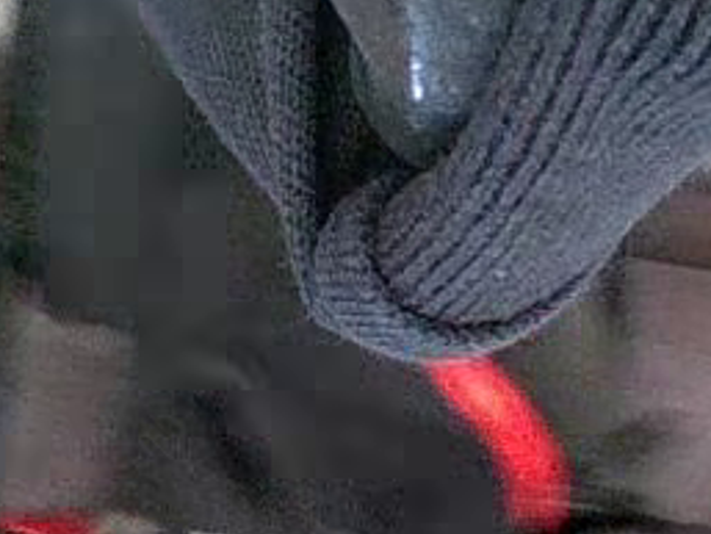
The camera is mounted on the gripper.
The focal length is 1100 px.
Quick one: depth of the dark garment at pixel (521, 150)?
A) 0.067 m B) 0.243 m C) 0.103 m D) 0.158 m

A

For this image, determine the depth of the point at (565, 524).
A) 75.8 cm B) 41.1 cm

B

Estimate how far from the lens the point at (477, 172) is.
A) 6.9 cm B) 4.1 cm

A

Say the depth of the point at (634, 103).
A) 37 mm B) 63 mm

B

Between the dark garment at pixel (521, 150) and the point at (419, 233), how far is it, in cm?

1.1 cm

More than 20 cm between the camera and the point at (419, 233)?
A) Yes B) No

B

